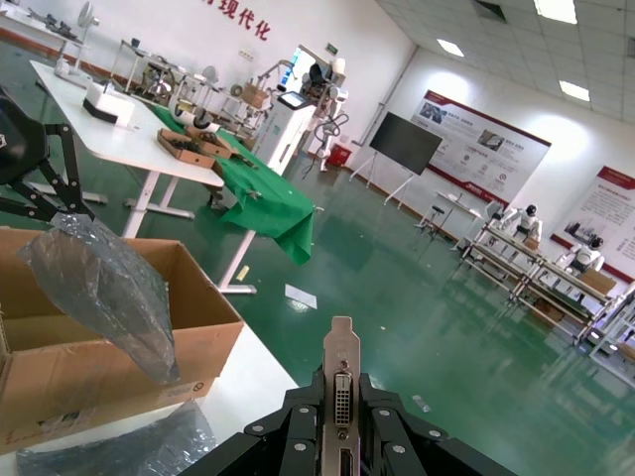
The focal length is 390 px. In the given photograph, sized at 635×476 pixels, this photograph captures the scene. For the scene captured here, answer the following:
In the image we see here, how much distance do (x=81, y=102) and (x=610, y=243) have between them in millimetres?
6914

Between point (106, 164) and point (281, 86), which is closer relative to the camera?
point (106, 164)

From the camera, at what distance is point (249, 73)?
6.715m

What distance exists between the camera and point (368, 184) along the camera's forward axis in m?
7.713

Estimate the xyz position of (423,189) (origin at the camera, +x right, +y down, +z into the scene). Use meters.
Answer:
(1.959, -0.962, 7.360)

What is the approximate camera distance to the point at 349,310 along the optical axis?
301.7cm

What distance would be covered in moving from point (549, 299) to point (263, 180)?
17.466 ft

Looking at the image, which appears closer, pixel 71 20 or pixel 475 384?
pixel 475 384

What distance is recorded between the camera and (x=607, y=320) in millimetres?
5626

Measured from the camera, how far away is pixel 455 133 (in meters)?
7.089

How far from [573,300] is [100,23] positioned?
7.589 metres

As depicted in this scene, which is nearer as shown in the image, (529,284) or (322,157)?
(322,157)

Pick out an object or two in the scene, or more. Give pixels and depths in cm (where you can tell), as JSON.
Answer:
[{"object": "box", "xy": [94, 382], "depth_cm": 47.7}, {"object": "graphics card", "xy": [342, 381]}, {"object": "packaging", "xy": [104, 288], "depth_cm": 31.1}]

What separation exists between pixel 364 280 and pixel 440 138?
4.397m

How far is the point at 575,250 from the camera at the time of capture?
5.786 metres

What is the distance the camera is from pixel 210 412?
2.111ft

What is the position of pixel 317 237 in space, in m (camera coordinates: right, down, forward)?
(-0.017, -0.034, 4.206)

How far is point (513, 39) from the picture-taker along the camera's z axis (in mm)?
5709
